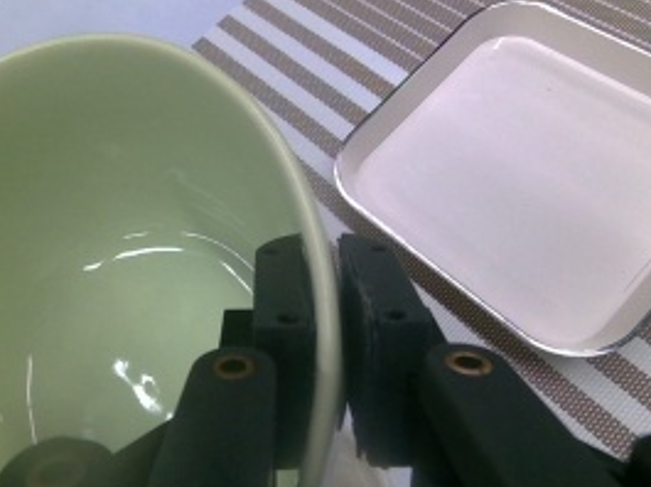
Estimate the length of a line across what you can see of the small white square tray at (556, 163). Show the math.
True span ≈ 14.7 cm
Edges: (456, 285), (642, 52)
Span in the image = √((642 − 456)² + (285 − 52)²) = 298 px
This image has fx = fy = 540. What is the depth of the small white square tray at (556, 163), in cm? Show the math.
Distance = focal length × true span ÷ span in the image = 540 × 14.7 ÷ 298 = 26.6 cm
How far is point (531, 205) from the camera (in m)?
0.253
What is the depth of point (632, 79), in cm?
26.3
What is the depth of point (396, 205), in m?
0.268
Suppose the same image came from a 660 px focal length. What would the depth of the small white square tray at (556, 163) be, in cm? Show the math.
Distance = focal length × true span ÷ span in the image = 660 × 14.7 ÷ 298 = 32.6 cm
